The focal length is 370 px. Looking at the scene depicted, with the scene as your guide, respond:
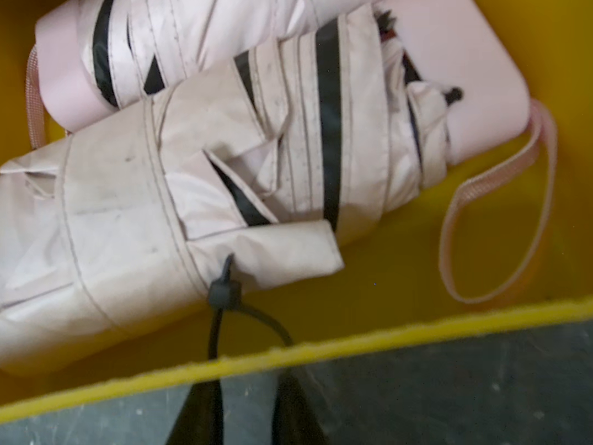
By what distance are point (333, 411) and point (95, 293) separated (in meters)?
0.078

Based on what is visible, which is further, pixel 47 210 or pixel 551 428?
pixel 551 428

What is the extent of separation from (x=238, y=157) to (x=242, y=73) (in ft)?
0.076

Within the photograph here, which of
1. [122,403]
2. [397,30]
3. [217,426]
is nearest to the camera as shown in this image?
[217,426]

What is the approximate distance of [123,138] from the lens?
94mm

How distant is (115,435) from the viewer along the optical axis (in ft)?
0.417

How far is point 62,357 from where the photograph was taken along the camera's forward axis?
99mm

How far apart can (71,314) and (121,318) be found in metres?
0.012

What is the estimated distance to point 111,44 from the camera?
10.8cm

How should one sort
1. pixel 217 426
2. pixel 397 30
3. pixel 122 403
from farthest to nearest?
pixel 122 403 > pixel 397 30 > pixel 217 426

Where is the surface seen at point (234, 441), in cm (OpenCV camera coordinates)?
(-2.0, 6.3, 12.2)

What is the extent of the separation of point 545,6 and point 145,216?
0.112m

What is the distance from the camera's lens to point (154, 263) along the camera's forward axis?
0.087 metres

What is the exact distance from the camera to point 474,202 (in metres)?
0.120

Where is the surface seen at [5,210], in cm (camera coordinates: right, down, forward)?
(-8.0, -0.3, 9.3)

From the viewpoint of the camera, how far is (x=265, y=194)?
9.0 cm

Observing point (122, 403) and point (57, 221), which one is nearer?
point (57, 221)

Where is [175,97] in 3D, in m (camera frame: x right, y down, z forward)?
(-0.034, -0.032, 0.097)

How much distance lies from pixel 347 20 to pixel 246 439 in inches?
4.72

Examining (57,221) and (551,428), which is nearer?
(57,221)

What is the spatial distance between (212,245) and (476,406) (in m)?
0.087

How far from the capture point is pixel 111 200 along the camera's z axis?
89mm

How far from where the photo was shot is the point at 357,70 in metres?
0.095
